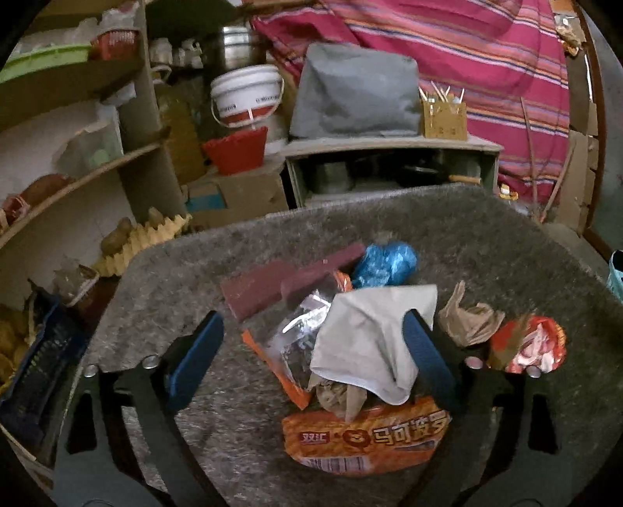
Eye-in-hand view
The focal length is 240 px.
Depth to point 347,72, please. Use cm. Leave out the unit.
63.7
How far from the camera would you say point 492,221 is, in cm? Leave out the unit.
30.2
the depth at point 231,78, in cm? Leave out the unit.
70.2
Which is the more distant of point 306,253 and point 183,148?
point 183,148
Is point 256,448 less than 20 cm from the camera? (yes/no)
Yes
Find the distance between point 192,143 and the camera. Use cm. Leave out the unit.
79.0
